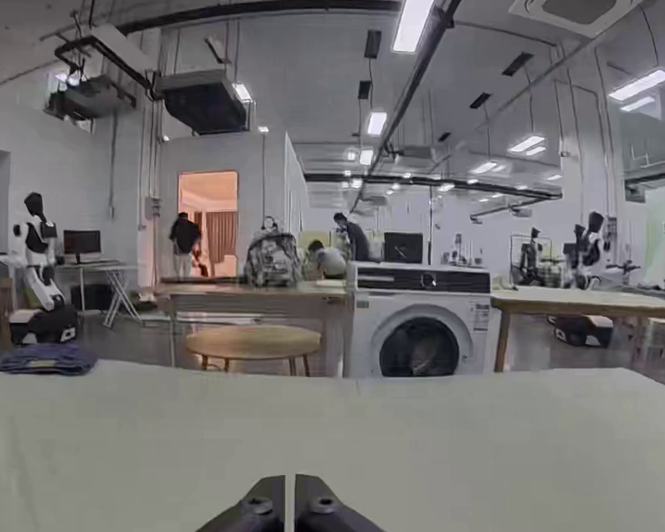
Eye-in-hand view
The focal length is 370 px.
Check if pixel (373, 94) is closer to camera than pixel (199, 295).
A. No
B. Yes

A. No

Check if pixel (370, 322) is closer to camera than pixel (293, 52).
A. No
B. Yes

B. Yes

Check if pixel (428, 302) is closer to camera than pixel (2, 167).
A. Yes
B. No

A. Yes

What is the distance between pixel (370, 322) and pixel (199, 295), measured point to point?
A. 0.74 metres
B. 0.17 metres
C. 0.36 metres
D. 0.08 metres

A. 0.74 metres

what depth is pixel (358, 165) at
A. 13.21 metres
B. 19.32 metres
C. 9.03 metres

C. 9.03 metres

